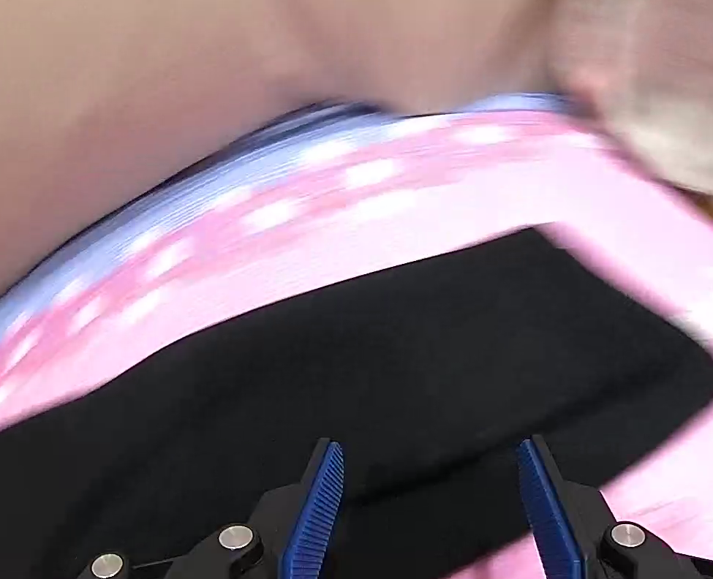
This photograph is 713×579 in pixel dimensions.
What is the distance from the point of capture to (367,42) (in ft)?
1.248

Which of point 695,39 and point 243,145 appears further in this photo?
point 243,145

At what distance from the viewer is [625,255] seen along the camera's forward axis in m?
0.228

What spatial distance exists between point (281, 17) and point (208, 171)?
7.13 inches

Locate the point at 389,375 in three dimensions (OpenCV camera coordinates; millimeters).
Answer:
(15, 39, 203)

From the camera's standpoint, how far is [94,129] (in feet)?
1.143

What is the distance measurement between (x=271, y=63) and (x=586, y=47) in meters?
0.285

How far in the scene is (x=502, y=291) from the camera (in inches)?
8.88

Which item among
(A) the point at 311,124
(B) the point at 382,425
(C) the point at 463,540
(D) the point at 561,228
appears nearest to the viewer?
(C) the point at 463,540

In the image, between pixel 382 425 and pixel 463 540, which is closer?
pixel 463 540

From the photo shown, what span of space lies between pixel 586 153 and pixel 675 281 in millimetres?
162

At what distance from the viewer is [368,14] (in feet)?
1.170

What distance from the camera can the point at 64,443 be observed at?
0.227m

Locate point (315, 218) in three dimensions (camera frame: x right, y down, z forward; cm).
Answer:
(-3.2, -5.3, 34.0)

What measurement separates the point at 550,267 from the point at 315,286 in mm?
138

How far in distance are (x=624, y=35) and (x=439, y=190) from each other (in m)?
0.221

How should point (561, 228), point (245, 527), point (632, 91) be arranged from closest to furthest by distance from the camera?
point (245, 527)
point (561, 228)
point (632, 91)

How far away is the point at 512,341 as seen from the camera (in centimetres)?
19.9

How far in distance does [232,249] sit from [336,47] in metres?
0.212

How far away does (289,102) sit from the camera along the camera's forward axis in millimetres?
435

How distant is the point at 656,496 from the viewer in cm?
12.5

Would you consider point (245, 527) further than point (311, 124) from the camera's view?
No

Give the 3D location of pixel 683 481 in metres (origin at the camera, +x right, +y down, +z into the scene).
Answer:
(0.120, 0.070, 0.125)
